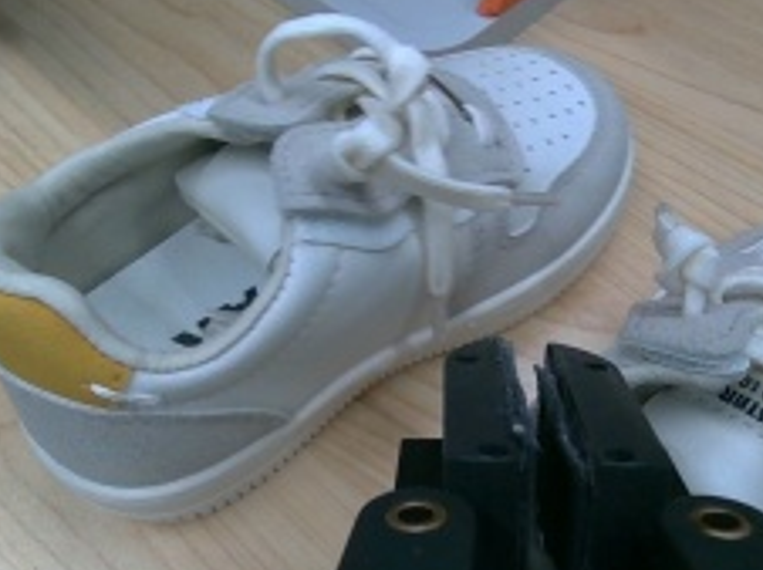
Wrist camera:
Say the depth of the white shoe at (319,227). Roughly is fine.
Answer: about 5 inches
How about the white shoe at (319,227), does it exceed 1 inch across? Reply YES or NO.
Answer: YES
